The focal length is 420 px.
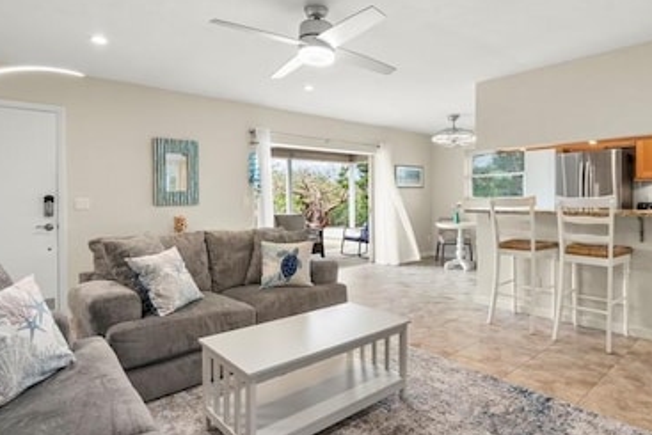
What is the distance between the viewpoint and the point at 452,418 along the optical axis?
2134 millimetres

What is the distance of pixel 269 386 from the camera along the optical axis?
231 centimetres

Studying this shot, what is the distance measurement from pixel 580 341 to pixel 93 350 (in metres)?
3.24

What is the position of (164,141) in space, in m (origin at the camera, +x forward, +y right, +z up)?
(4.77, -1.70, 0.85)

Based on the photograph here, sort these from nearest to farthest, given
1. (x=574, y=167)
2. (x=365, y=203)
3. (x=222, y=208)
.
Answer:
(x=574, y=167) → (x=222, y=208) → (x=365, y=203)

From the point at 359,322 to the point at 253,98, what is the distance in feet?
11.6

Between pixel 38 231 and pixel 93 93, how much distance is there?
1400 mm

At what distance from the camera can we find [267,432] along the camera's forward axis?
1.92m

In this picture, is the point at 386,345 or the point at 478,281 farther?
the point at 478,281

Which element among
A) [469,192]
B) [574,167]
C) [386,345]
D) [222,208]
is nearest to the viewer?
[386,345]

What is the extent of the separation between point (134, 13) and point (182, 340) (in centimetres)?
210

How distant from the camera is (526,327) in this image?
3509 millimetres

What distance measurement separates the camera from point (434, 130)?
730cm

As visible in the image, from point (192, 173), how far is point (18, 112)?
5.23ft

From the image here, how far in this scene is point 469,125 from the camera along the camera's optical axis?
6614mm

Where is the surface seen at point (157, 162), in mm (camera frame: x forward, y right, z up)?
(4747, -1756, 611)

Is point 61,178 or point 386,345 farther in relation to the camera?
point 61,178

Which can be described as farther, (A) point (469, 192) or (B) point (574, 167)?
(A) point (469, 192)

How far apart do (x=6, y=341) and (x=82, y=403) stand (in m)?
0.37

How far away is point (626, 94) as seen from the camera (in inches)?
124

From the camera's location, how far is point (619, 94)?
320cm

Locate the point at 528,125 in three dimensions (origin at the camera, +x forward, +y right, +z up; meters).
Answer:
(3.86, 2.01, 0.91)

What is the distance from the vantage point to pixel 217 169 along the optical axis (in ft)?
17.0
